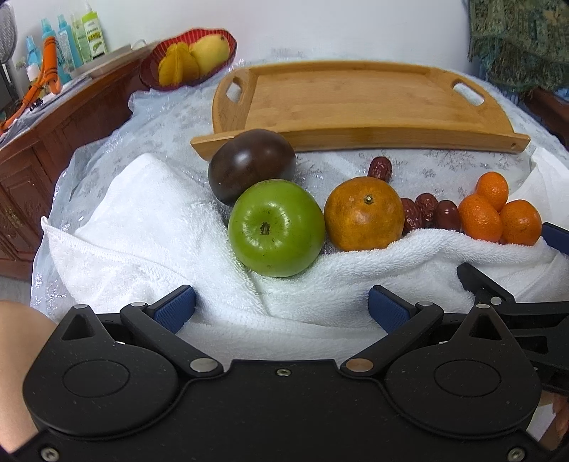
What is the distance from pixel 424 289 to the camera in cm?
14.4

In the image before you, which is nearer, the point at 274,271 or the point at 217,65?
the point at 274,271

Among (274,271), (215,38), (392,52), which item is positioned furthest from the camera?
(392,52)

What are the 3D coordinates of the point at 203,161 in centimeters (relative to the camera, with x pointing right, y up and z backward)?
(-8.2, 6.4, -25.9)

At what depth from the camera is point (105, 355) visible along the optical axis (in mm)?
54

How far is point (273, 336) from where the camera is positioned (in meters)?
0.13

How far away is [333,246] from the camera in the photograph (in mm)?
174

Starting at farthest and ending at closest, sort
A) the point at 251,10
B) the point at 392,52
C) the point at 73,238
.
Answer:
the point at 392,52
the point at 251,10
the point at 73,238

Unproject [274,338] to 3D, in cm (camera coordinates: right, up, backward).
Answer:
(-0.4, -6.0, -12.9)

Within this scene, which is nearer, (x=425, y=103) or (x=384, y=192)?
(x=384, y=192)

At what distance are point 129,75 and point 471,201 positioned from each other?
0.65 meters

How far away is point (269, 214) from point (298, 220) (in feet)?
0.05

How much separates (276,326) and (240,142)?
0.12m

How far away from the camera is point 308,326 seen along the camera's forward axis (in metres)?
0.13

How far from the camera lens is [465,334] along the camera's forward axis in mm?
64

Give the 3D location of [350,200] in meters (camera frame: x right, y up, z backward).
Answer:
(0.041, 0.013, -0.155)

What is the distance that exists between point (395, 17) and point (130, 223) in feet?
2.69

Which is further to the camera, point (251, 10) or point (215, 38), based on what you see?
point (251, 10)

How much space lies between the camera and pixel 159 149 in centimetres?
29.4

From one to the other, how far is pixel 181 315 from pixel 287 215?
0.249 feet

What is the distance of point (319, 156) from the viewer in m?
0.24

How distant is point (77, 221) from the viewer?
0.765 feet

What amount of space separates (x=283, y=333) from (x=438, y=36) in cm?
89.4
